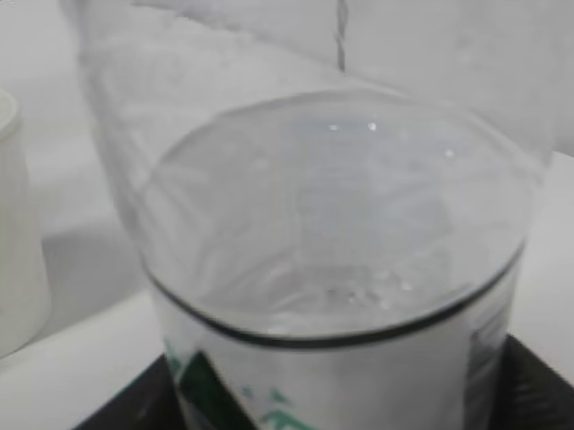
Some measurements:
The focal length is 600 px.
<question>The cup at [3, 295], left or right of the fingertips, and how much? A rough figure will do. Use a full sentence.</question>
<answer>Relative to the jaws, the side-to-side position of the cup at [3, 295] is 13 cm to the left.</answer>
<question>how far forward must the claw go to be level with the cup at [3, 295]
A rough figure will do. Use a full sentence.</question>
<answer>Measured along the approach axis, the fingertips are short of the cup at [3, 295] by 12 cm.</answer>
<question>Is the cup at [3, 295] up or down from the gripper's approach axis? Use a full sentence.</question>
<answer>In the tool frame, pointing straight at the cup at [3, 295] requires the gripper to move down.</answer>
